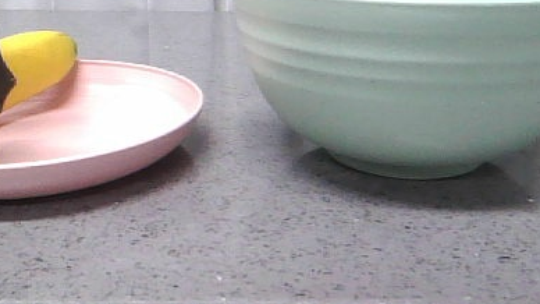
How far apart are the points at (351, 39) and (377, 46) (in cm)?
1.1
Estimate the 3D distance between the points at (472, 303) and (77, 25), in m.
0.70
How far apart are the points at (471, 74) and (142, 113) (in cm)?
22.4
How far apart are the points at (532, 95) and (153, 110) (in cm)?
23.5
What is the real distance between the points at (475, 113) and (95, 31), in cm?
64.1
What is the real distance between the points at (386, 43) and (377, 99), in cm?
2.5
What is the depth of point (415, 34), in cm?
27.3
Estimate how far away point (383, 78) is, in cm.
28.7
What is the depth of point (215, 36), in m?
0.87
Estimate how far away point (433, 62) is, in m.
0.28
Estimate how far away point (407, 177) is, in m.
0.35
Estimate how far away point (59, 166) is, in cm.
30.1
